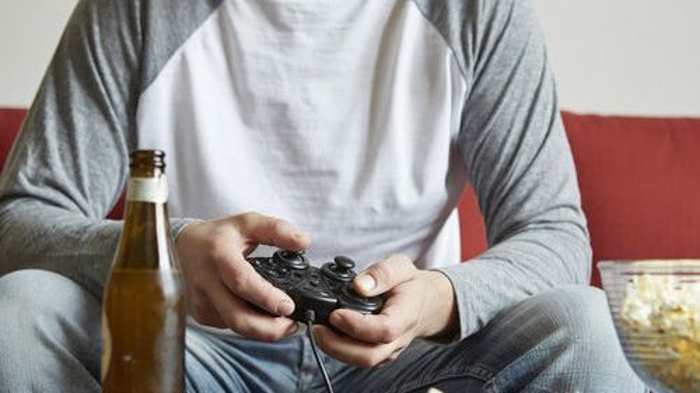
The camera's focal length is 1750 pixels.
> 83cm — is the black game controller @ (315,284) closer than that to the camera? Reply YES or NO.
NO
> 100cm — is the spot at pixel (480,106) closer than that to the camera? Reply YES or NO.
NO
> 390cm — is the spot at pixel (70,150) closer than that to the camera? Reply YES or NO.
YES
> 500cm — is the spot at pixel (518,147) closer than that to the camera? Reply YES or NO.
YES
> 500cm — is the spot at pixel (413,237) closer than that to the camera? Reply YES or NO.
YES
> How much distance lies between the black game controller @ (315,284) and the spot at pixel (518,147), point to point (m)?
0.581m
